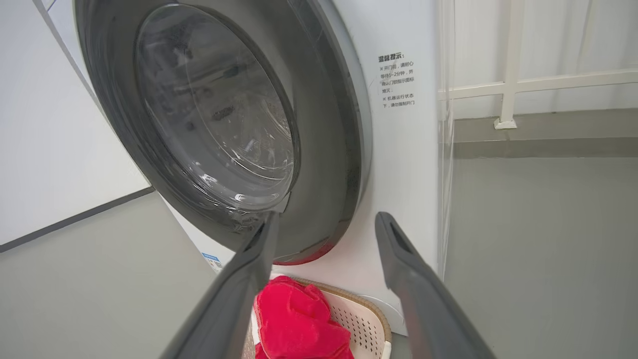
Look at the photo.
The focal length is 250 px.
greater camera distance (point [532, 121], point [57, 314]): point [532, 121]
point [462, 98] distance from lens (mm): 1046
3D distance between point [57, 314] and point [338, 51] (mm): 1245
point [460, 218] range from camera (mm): 715
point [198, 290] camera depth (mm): 751
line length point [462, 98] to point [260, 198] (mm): 1049
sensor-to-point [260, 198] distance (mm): 436
